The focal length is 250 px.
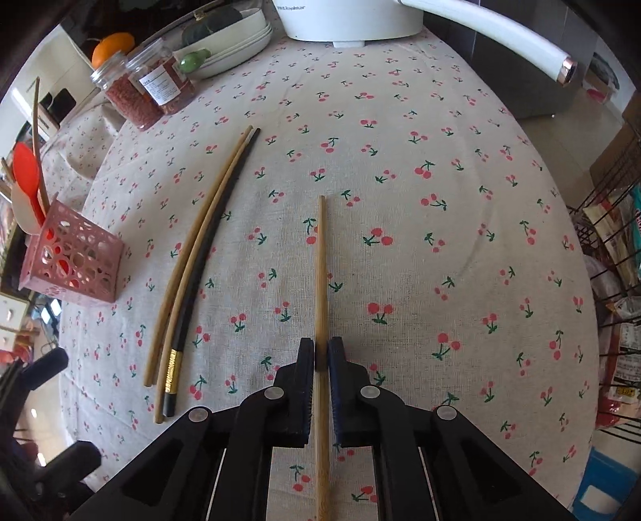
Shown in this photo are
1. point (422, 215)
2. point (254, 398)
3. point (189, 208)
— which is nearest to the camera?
point (254, 398)

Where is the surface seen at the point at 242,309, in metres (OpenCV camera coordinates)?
(-0.050, 0.017, 0.148)

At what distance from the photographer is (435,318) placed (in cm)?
12.5

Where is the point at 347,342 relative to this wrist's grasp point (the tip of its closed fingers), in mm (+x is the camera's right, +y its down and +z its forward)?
(13, -4, 2)

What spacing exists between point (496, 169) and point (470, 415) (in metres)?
0.17

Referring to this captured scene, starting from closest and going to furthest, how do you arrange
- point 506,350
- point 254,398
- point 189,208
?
point 254,398 → point 506,350 → point 189,208

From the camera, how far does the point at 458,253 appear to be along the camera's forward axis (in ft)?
0.43

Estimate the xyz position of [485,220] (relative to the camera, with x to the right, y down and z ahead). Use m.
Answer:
(0.107, -0.040, 0.133)

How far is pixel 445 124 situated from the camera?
0.16 meters

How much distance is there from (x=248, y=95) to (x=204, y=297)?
0.23 meters

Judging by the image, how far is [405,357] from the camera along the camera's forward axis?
12.3 centimetres

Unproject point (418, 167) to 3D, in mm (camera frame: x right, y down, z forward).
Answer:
(69, -81, 153)

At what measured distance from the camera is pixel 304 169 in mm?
169

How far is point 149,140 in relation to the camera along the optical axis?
9.21 inches

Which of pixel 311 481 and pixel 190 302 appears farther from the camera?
pixel 190 302

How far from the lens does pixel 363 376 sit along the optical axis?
0.302 ft

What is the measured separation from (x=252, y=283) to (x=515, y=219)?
184mm

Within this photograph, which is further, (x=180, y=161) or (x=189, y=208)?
(x=180, y=161)

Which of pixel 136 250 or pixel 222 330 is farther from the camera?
pixel 136 250

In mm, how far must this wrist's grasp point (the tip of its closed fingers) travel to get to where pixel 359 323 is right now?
24

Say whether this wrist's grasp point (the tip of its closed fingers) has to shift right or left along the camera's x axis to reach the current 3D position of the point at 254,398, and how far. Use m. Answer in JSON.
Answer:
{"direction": "left", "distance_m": 0.024}

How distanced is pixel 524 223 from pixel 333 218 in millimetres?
136

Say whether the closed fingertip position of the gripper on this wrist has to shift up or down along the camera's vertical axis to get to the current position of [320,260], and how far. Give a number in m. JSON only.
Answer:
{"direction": "up", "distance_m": 0.049}

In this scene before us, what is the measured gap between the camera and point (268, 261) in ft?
0.50

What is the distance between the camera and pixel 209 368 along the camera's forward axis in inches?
5.56

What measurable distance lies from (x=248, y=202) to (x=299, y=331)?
0.10 meters

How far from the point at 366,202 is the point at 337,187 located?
0.02 meters
